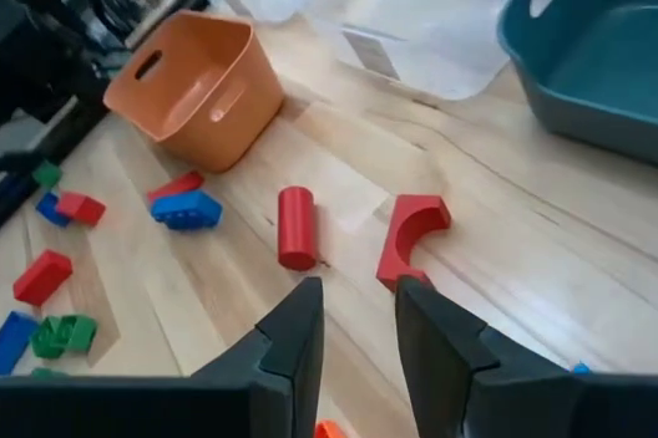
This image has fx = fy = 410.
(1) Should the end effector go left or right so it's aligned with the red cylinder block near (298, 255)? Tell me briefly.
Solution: left
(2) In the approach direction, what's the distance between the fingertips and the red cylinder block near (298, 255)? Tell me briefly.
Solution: 17.5cm forward.
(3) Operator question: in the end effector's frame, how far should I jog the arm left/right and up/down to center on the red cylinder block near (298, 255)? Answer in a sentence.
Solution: You'd move 2.3cm left and 6.9cm down.
